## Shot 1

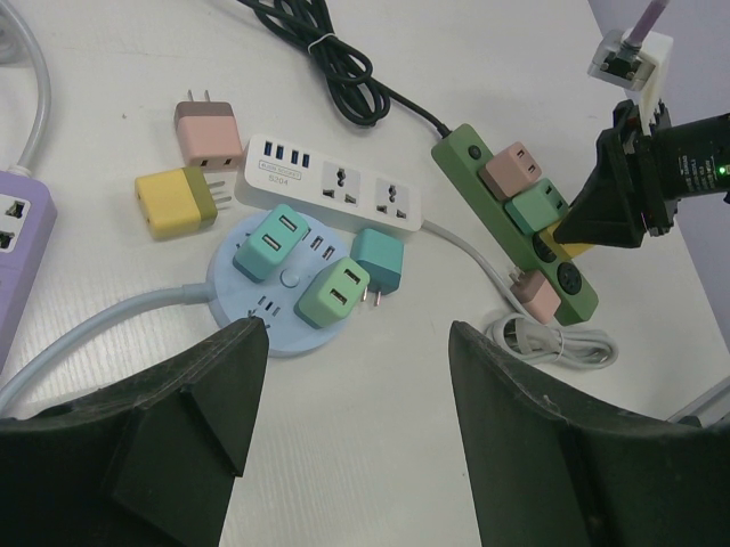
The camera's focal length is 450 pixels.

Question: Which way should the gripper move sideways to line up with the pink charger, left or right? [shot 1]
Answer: Left.

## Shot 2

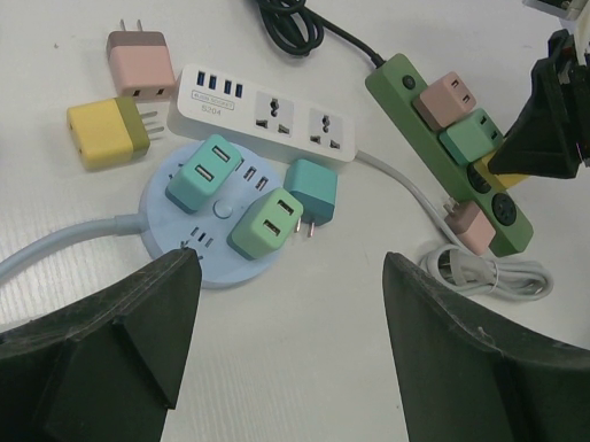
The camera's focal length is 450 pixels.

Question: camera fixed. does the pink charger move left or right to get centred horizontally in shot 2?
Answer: Right.

